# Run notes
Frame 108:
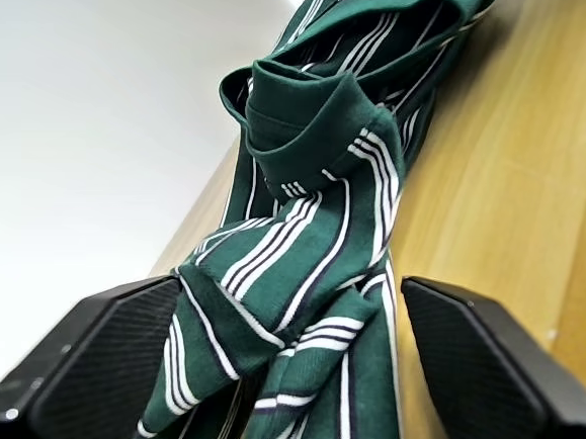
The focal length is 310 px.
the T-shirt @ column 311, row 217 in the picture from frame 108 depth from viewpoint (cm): 14
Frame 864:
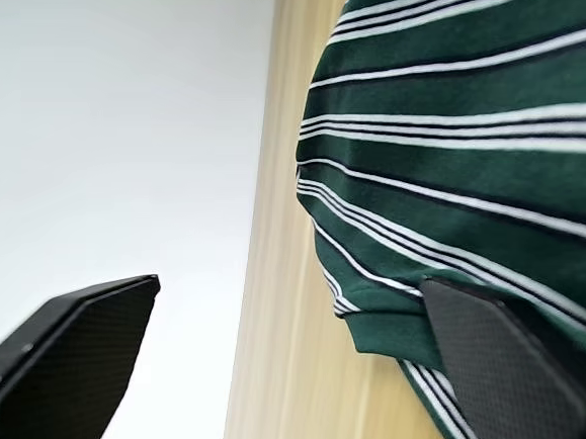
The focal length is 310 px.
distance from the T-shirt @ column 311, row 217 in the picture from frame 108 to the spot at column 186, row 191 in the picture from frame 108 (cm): 58
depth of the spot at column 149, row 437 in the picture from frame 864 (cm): 50
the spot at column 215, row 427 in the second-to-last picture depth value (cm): 14
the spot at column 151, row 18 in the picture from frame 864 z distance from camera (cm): 52
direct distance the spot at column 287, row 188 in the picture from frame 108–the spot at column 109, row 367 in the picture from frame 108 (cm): 12
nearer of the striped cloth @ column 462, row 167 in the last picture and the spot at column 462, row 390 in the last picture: spot at column 462, row 390 in the last picture
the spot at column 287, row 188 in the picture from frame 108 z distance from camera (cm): 16
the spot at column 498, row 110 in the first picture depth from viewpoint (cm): 14
